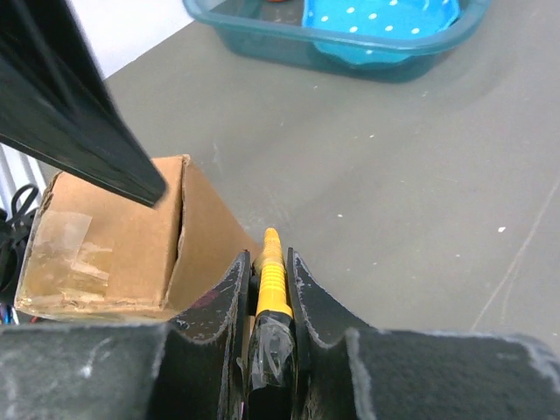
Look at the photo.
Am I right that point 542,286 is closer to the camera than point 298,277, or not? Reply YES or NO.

NO

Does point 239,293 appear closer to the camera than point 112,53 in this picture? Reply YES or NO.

YES

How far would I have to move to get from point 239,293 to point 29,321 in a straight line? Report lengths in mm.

about 417 mm

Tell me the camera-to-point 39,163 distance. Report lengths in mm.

about 493 mm

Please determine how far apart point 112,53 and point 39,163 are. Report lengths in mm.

about 204 mm

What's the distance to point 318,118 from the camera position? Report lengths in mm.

about 432 mm

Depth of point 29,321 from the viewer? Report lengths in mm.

about 391 mm

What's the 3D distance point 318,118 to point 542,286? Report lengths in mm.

about 296 mm

